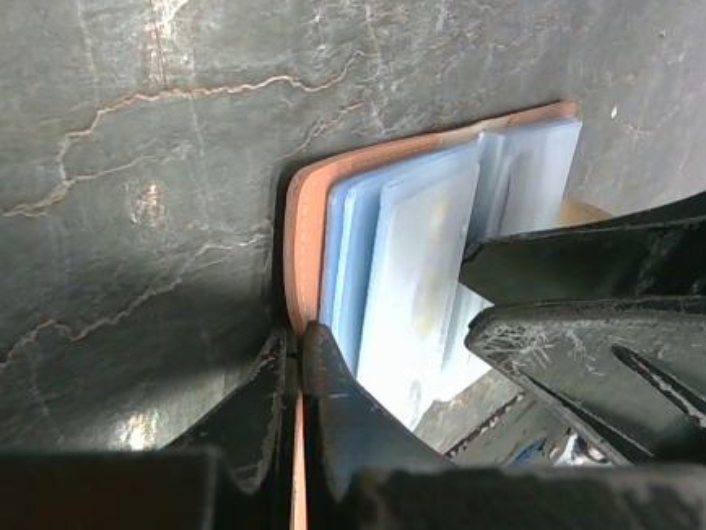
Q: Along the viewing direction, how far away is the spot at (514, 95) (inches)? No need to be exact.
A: 8
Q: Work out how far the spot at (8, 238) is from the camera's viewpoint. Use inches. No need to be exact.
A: 3
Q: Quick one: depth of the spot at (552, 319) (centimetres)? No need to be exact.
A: 16
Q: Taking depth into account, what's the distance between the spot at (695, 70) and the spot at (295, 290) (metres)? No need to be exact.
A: 0.37
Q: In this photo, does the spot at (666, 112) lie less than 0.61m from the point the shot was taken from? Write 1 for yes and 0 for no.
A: 1
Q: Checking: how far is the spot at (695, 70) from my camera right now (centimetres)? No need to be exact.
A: 41
